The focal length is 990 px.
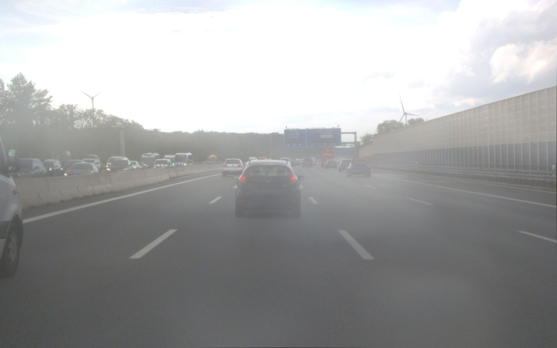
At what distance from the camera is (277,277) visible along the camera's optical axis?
41.0 ft

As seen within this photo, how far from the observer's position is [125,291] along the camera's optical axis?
1116 centimetres

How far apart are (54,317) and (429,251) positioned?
8.31 meters

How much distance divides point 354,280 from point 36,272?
13.6ft

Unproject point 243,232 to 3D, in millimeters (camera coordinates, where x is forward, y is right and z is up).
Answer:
(19529, -651, -1202)

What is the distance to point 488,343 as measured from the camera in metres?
8.17

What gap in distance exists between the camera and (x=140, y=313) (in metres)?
9.59

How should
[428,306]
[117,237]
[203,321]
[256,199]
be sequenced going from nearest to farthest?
[203,321]
[428,306]
[117,237]
[256,199]

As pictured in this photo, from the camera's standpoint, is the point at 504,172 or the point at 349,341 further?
the point at 504,172

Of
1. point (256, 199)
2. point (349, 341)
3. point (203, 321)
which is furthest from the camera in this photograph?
point (256, 199)

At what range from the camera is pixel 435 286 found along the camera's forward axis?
11.8 meters

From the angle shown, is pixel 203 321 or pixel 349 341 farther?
pixel 203 321

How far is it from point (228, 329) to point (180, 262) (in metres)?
5.49

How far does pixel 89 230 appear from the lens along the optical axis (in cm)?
1984

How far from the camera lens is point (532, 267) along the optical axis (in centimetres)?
1375

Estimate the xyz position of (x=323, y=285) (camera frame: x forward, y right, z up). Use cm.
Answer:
(1180, 56, -136)

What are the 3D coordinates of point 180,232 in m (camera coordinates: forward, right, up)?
(19.47, -1.88, -1.21)

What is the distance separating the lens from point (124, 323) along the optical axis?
904 centimetres

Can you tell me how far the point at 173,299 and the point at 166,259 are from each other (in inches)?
161

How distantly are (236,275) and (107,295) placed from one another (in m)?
2.32

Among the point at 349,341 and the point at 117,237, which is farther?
the point at 117,237

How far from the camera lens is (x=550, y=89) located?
58395mm

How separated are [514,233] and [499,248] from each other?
339 centimetres
